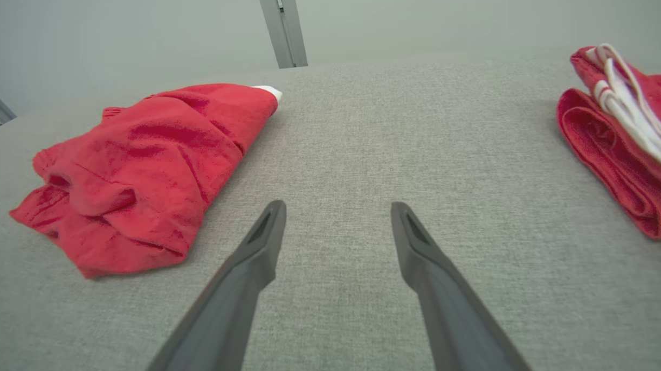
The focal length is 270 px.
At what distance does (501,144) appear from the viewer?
0.192 m

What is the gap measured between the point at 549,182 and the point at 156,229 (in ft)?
0.768

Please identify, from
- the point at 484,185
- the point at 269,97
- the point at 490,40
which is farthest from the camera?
the point at 490,40

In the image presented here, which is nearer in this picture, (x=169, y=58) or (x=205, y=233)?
(x=205, y=233)

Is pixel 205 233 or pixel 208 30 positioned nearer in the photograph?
pixel 205 233

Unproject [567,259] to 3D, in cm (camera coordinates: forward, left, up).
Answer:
(13.1, -12.0, -3.8)

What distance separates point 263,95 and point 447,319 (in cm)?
21.0

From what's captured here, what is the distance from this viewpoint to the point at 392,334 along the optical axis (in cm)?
12.2

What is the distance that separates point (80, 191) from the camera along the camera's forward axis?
0.150 meters

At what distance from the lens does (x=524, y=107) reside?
8.69 inches

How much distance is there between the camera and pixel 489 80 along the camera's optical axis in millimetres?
263

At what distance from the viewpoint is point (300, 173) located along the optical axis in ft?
0.645

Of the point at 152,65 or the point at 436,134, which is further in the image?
the point at 152,65

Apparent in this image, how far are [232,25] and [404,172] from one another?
0.634 metres

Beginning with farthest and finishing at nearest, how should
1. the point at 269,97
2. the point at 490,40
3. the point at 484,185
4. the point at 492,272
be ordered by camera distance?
the point at 490,40, the point at 269,97, the point at 484,185, the point at 492,272

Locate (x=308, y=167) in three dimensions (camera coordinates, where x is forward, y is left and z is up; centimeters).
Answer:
(20.0, 1.6, 1.3)

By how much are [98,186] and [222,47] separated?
24.38 inches

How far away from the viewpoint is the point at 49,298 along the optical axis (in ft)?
0.523

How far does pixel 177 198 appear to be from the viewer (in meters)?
0.155

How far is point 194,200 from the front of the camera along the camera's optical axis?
0.161 m

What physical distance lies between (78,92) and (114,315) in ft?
3.074

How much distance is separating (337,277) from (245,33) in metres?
0.670

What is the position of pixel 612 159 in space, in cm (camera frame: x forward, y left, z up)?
(15.9, -17.5, 1.6)
